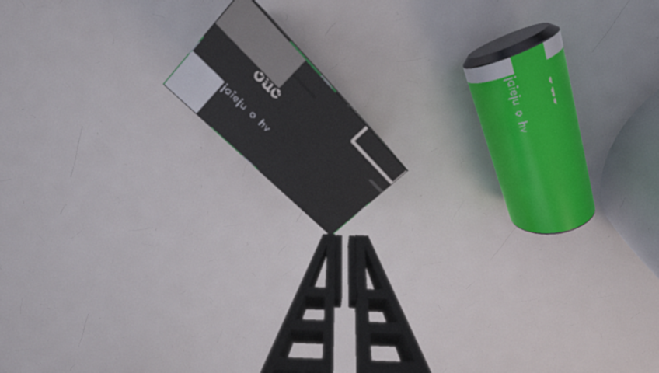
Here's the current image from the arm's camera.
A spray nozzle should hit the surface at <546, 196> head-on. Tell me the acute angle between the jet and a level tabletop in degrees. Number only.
64
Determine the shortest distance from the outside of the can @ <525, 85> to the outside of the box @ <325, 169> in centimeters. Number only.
6.3
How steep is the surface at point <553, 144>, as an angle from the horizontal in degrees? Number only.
4
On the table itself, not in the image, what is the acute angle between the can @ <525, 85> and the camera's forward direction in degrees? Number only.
21
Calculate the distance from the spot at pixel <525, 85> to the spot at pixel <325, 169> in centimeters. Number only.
12.4
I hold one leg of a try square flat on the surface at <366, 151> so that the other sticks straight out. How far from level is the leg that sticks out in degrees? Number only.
90
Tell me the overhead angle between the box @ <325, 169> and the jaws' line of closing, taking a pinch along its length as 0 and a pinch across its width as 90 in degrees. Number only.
45
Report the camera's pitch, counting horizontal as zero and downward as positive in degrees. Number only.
69
